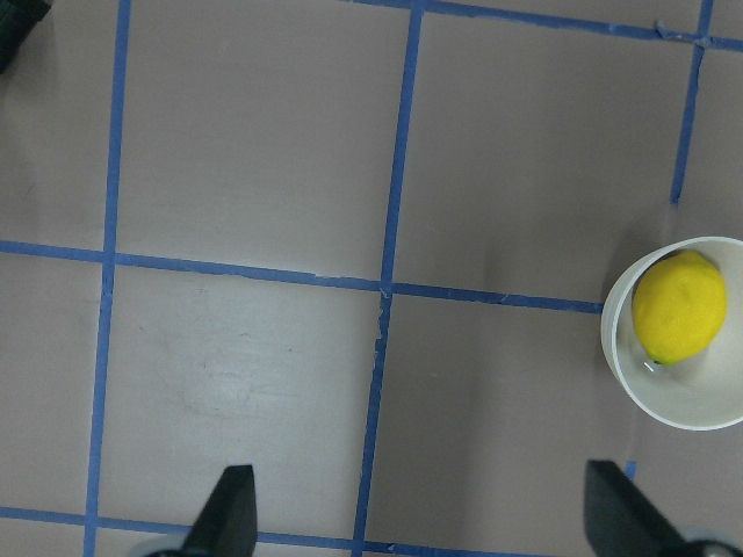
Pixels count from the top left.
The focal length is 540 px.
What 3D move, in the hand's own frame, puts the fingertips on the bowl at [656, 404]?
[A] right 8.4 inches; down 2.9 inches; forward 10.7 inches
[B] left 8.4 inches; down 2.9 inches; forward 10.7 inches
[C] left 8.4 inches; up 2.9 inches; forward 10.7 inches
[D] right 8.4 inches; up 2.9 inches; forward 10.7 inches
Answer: [A] right 8.4 inches; down 2.9 inches; forward 10.7 inches
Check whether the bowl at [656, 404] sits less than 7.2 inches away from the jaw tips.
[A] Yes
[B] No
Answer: [B] No
